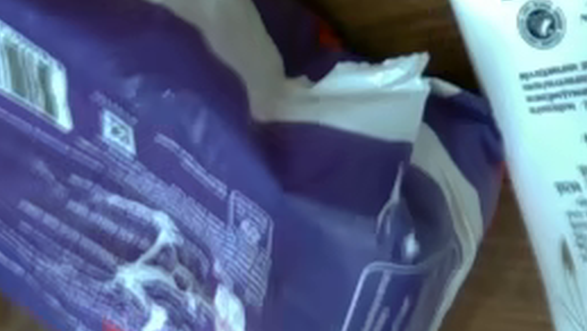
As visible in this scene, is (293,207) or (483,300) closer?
(293,207)

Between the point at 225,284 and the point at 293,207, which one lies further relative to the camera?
the point at 225,284

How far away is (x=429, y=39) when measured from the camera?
16.6cm

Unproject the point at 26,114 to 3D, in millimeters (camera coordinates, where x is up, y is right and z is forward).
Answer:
(11, -56, 157)

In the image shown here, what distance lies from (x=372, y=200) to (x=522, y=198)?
1.44 inches

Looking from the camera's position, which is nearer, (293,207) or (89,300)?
(293,207)

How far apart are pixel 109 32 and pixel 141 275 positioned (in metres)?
0.054

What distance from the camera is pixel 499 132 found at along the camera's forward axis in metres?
0.137

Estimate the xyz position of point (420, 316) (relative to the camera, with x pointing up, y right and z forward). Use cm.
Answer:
(-2.7, 2.3, 12.9)

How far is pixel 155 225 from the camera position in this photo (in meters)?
0.148

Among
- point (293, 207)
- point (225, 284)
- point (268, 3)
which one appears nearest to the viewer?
point (293, 207)

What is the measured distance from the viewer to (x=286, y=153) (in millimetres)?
126

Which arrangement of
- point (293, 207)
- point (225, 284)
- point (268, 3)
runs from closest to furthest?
point (293, 207) < point (225, 284) < point (268, 3)

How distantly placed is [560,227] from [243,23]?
72 mm

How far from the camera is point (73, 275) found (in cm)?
17.9

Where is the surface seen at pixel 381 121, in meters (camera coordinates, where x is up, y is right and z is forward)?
(0.007, 0.015, 0.126)

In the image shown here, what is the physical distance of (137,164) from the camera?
0.466 feet

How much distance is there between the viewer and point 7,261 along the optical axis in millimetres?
198

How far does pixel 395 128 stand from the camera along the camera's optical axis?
124 mm

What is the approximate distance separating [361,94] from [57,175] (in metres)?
0.071

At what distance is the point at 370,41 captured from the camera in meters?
0.176

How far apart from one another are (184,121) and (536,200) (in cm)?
6.5

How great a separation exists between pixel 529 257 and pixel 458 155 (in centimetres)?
5.2
